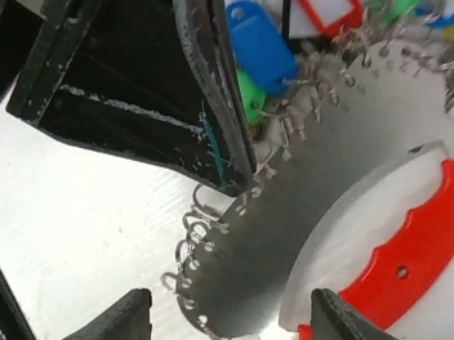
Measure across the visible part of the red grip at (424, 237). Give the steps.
Physical size ≈ 2.5 cm
Opposite edges: (405, 222), (451, 258)
Size in pixels = √((451 − 405)² + (258 − 222)²) = 58 px
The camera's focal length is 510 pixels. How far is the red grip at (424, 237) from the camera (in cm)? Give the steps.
Depth = focal length × physical size ÷ size in pixels = 510 × 2.5 ÷ 58 = 22.0 cm
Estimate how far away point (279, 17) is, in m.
0.231
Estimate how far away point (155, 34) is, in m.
0.137
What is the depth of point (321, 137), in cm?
21.0
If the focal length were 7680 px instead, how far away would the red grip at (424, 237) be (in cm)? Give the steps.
Depth = focal length × physical size ÷ size in pixels = 7680 × 2.5 ÷ 58 = 331.0 cm
